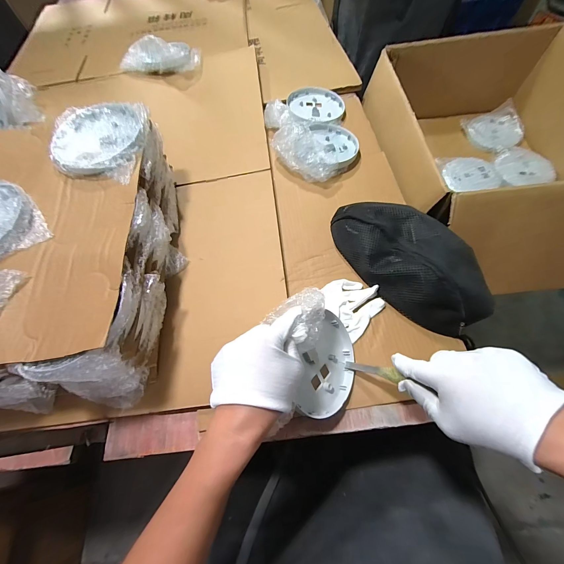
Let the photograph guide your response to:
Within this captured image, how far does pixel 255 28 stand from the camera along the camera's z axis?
791 millimetres

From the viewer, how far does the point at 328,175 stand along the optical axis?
1.745ft

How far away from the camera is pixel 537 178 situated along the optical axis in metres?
0.657

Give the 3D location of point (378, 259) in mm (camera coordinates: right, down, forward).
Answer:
(153, -36, 418)

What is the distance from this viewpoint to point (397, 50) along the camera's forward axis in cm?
63.6

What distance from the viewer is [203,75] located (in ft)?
2.232

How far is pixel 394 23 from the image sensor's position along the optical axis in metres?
0.675

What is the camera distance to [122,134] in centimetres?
41.4

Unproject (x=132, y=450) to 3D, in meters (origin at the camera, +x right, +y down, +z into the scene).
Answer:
(-0.205, 0.230, 0.360)

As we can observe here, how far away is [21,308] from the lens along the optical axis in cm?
30.6

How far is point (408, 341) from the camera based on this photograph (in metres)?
0.403

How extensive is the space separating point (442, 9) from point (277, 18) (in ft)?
1.525

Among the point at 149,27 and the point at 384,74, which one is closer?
the point at 384,74

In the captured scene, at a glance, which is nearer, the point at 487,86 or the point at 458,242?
the point at 458,242

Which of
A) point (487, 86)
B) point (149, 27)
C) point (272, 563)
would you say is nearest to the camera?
point (272, 563)

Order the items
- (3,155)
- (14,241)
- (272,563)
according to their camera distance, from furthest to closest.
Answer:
(3,155)
(272,563)
(14,241)

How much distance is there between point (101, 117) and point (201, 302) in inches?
13.36

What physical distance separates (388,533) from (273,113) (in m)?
0.791

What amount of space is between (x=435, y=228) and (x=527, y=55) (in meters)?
0.681

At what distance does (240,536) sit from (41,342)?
0.401m

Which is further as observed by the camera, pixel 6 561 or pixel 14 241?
pixel 6 561

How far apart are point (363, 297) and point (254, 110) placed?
496 mm

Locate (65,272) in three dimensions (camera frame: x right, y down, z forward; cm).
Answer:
(-26.5, -1.1, 32.4)
